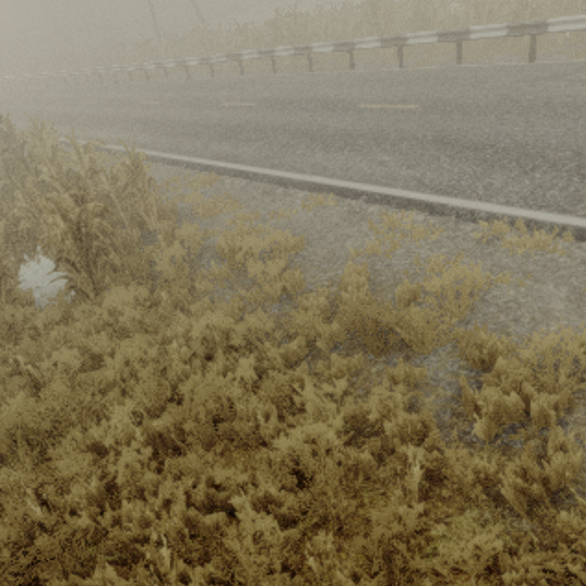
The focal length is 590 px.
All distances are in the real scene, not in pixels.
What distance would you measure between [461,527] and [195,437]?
96.6 inches

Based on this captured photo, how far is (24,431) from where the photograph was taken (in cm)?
607

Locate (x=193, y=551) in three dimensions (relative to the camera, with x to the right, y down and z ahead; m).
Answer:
(-0.83, 2.15, 4.63)

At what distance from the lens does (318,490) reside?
4.54 meters

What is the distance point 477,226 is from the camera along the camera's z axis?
27.8 feet

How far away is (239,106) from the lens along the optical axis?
18038mm

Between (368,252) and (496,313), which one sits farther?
(368,252)

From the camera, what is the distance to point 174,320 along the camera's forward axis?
7.96m

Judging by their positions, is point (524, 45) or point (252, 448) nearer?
point (252, 448)

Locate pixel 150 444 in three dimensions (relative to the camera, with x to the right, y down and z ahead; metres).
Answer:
(-1.48, 1.57, 5.83)

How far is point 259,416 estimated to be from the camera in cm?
543

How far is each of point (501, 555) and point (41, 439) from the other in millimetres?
4364

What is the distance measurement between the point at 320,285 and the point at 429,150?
4.34m

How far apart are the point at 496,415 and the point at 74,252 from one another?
19.9ft

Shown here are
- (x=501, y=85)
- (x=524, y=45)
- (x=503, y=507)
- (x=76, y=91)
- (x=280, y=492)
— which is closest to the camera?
(x=503, y=507)

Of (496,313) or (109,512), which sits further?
(496,313)

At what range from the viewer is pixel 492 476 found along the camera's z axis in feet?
15.2

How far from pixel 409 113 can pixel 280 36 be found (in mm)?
12775

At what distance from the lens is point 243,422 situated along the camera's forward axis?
5530 mm

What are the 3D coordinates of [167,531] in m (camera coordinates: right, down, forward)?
(-1.00, 1.89, 4.41)

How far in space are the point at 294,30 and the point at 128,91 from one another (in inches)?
322

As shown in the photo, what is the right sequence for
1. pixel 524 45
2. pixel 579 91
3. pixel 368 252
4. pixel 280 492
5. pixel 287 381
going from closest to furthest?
pixel 280 492, pixel 287 381, pixel 368 252, pixel 579 91, pixel 524 45

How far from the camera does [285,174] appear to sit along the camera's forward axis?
1181 centimetres
